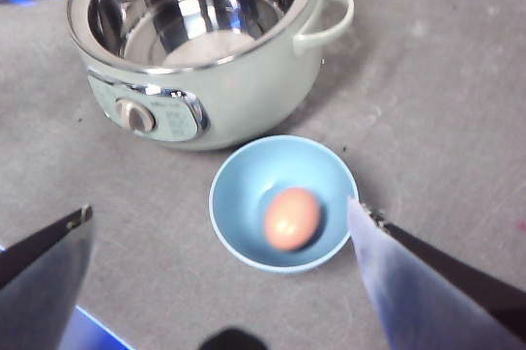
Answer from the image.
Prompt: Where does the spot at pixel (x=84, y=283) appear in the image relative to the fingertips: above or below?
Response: In the image, the spot at pixel (x=84, y=283) is below the fingertips.

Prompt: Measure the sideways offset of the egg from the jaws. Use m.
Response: About 0.056 m right.

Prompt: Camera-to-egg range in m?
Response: About 0.363 m.

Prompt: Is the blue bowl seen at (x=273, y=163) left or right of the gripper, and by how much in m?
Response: Close to 0.044 m right.

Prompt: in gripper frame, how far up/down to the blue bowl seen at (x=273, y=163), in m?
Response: It's 0.098 m down.

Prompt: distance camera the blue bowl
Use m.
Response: Somewhere near 0.399 m.

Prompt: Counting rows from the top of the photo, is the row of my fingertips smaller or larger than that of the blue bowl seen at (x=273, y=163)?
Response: The row number is larger for the fingertips.

